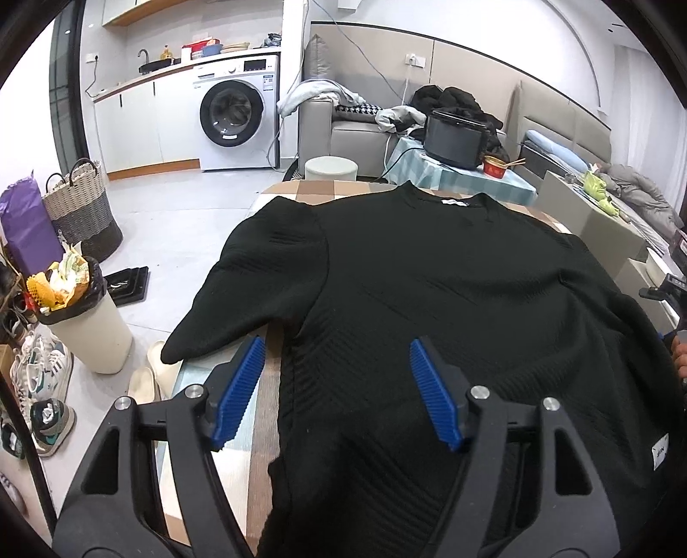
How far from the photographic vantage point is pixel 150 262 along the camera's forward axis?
3.945ft

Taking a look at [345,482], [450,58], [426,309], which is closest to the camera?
[345,482]

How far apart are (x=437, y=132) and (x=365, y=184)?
2.080ft

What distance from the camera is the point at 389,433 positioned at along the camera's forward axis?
0.165m

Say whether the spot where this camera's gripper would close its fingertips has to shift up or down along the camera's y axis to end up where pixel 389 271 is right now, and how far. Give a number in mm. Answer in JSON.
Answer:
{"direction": "up", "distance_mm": 37}

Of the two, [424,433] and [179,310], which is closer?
[424,433]

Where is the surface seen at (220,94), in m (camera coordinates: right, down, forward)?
(-0.847, -1.340, 1.548)

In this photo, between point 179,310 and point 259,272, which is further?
point 179,310

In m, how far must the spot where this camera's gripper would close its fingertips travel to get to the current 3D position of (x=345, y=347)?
0.154

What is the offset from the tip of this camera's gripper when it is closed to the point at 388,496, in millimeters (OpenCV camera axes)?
(40, 127, 8)

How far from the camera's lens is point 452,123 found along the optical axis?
926mm

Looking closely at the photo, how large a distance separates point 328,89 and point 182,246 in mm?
1330

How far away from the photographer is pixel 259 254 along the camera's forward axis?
15.35 inches

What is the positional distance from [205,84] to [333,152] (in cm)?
119.5

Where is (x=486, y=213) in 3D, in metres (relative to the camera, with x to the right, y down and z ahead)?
(0.393, -0.152, 0.590)

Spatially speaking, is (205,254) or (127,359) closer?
(127,359)

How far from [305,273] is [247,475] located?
0.882 ft

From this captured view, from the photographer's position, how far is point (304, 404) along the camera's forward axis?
8.94 inches

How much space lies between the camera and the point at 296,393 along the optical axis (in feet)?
0.773

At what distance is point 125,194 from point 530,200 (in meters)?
3.039

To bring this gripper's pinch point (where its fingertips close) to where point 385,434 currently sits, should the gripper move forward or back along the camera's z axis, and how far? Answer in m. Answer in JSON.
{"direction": "forward", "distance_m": 0.034}

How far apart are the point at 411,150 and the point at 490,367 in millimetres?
1243

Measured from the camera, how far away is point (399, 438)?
0.164 m

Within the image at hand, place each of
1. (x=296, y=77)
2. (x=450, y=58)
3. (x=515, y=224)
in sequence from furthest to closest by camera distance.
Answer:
(x=450, y=58) → (x=296, y=77) → (x=515, y=224)

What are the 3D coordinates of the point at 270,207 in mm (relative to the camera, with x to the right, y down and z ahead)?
(-117, -124, 484)

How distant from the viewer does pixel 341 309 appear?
31.9 centimetres

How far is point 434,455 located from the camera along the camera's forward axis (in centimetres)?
16.0
